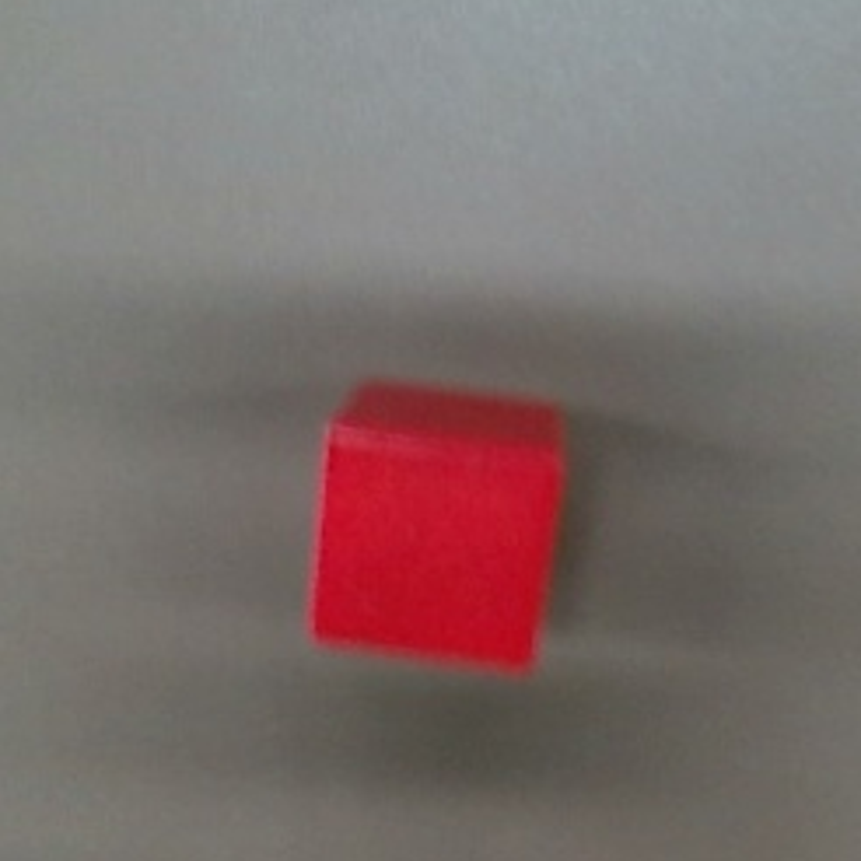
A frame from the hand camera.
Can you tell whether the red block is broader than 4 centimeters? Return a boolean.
true

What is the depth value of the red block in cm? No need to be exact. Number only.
28

